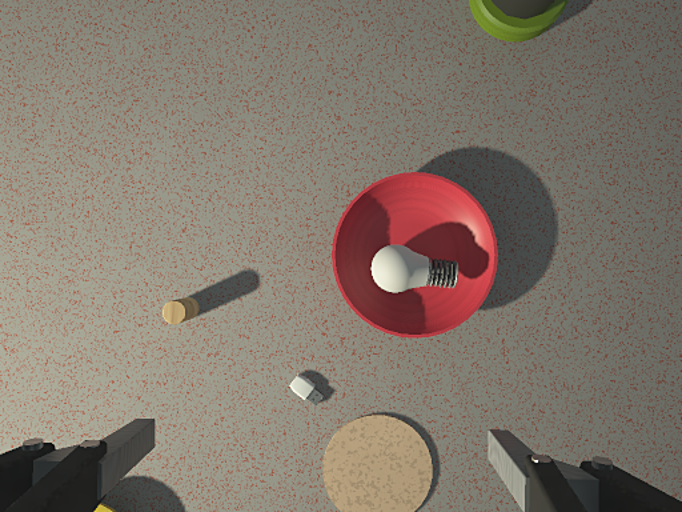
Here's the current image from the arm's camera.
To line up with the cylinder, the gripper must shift left.
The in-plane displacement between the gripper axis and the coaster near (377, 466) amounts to 32 millimeters right and 141 millimeters down.
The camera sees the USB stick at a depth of 418 millimeters.
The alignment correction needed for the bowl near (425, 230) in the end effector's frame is 78 millimeters right and 81 millimeters up.
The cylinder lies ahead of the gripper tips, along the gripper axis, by 248 millimeters.
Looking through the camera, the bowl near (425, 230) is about 424 millimeters away.
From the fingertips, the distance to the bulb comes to 254 millimeters.
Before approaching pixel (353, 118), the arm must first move 10 millimeters right and 189 millimeters up.
